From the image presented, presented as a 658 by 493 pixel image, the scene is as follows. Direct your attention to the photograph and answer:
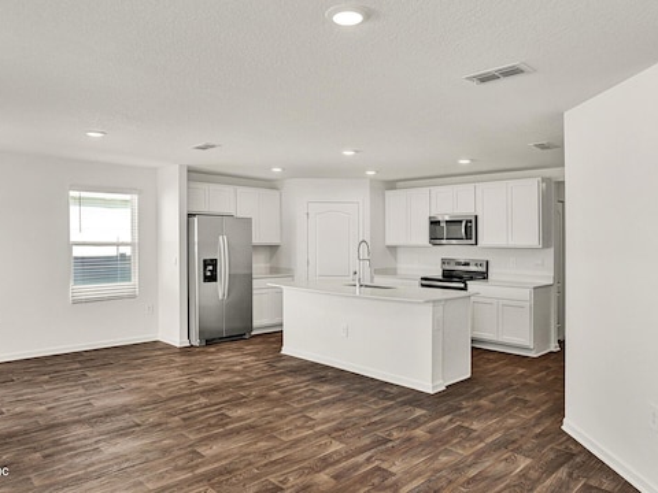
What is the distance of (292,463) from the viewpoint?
310 centimetres

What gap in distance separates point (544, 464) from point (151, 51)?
330cm

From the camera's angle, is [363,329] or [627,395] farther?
[363,329]

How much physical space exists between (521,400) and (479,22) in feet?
10.8

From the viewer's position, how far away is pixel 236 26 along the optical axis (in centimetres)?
228

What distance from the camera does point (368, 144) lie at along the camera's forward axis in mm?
5122

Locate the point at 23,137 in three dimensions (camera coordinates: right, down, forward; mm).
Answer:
(-2907, -1039, 4742)

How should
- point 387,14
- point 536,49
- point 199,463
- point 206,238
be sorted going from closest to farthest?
point 387,14, point 536,49, point 199,463, point 206,238

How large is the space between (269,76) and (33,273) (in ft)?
14.4

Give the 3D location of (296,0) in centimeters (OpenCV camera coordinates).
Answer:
(-13, -100, 204)

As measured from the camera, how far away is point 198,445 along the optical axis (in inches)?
132

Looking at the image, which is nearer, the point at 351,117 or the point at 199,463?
the point at 199,463

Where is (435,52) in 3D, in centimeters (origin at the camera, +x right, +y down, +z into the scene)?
(55, -101, 263)

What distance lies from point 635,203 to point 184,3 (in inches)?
103

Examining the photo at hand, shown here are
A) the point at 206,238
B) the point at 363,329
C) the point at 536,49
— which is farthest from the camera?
the point at 206,238

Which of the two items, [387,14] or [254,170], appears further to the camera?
[254,170]

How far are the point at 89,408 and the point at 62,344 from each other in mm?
2327

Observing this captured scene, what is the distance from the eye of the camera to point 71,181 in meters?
6.05

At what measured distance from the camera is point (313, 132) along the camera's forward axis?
179 inches

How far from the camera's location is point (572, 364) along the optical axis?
11.9 ft

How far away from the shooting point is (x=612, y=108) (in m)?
3.18

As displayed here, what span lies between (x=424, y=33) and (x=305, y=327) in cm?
411

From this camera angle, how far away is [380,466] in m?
3.08
